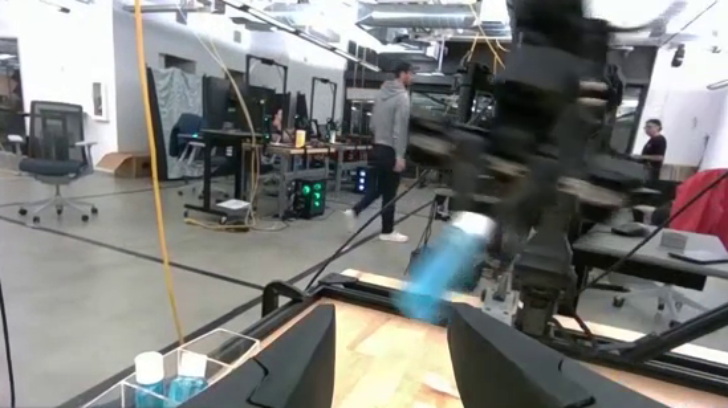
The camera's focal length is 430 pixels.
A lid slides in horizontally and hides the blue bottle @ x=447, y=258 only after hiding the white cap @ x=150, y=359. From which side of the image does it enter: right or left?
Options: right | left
left

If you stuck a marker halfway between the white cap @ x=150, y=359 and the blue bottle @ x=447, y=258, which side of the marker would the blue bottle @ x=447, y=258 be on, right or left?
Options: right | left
right

